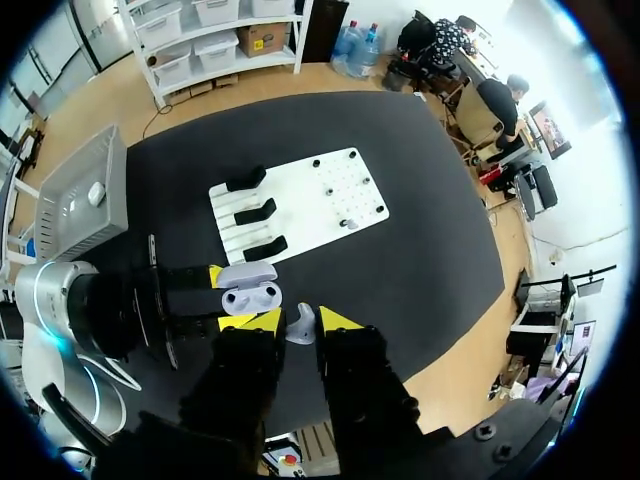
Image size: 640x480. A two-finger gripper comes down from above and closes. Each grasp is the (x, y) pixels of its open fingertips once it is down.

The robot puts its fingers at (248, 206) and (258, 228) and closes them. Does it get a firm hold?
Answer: Yes

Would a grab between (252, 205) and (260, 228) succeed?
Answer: Yes

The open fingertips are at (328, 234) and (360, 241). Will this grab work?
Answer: No

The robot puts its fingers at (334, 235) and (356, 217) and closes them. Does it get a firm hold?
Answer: Yes

